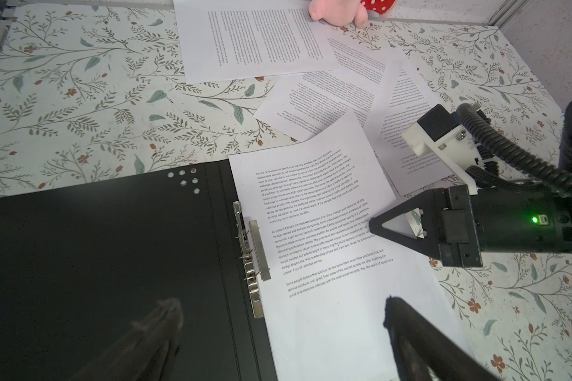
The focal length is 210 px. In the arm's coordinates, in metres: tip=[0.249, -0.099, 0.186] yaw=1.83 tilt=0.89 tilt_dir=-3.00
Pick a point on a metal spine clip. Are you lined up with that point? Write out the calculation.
Metal spine clip: at (253, 253)
Where the gripper would land, going straight down: (264, 297)
Error right in the picture ≈ -0.015 m
Error up in the picture ≈ 0.048 m
Picture right, in the arm's axes = (cos(yaw), sin(yaw)) = (cos(1.83), sin(1.83)) = (-0.256, 0.967)
Picture up, in the arm's axes = (-sin(yaw), cos(yaw)) = (-0.967, -0.256)
Move = error right × picture right + error up × picture up = -0.015 × (-0.256, 0.967) + 0.048 × (-0.967, -0.256) = (-0.043, -0.027) m
Goal = tip + move = (0.249, -0.099) + (-0.043, -0.027) = (0.206, -0.126) m
Length of the move = √((-0.043)² + (-0.027)²) = 0.051 m
Lined up (within 0.02 m)? 0.051 ≥ 0.02, so no
